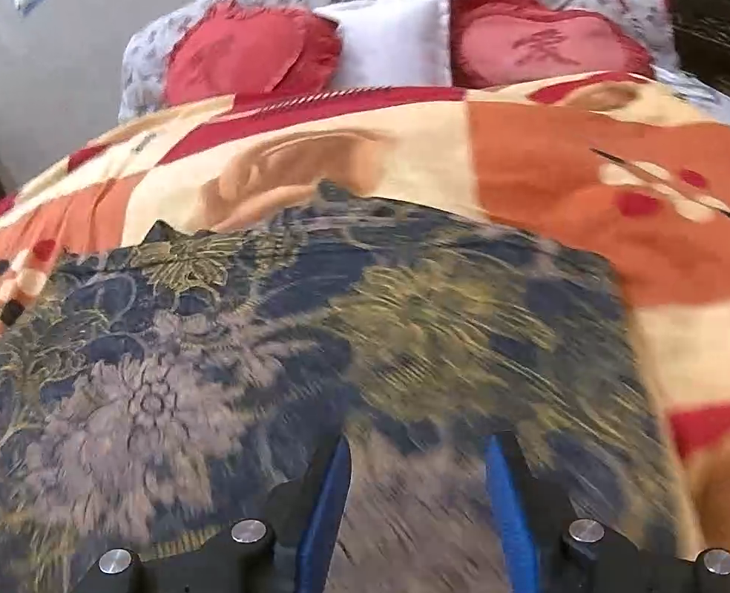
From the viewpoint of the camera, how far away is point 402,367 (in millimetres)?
210

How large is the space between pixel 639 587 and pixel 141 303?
0.32 metres

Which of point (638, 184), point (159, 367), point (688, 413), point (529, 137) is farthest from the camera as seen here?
point (529, 137)

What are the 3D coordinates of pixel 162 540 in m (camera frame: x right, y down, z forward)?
(-0.090, 0.100, 0.160)

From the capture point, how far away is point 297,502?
0.09m

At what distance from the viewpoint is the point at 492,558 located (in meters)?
0.14

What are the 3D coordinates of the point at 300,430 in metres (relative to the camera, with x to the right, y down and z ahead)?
(-0.029, 0.057, 0.191)

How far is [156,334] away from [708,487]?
32.5cm

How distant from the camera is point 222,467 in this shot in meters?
0.18

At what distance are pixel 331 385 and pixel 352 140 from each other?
8.07 inches

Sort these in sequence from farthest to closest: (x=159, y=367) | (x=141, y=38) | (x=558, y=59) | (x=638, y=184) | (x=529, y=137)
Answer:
1. (x=141, y=38)
2. (x=558, y=59)
3. (x=529, y=137)
4. (x=638, y=184)
5. (x=159, y=367)

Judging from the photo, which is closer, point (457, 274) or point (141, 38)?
point (457, 274)

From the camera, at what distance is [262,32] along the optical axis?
71.4 centimetres

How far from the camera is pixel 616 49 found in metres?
0.68

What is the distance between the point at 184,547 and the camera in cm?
15.7

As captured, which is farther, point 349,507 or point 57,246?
point 57,246

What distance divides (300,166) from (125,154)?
0.891ft

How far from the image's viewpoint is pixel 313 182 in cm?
32.2

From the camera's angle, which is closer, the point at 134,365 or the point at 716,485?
the point at 716,485

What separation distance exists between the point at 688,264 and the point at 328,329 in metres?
0.24

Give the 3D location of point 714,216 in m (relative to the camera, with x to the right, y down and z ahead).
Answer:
(0.259, -0.066, 0.268)

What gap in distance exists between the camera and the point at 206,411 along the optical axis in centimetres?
21.1

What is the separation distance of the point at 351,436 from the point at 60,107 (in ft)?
5.43
